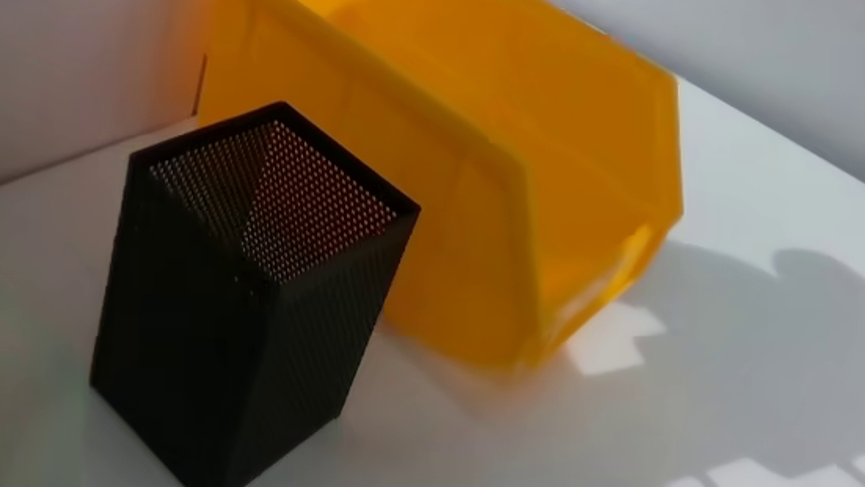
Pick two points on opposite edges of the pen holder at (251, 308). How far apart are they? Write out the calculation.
Actual size: about 10.0 cm
Edges: (113, 246), (366, 346)
Size in the image = sqrt((366 - 113)^2 + (346 - 246)^2) = 272 px
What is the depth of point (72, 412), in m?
0.32
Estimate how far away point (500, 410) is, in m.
0.41
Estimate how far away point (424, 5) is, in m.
0.51
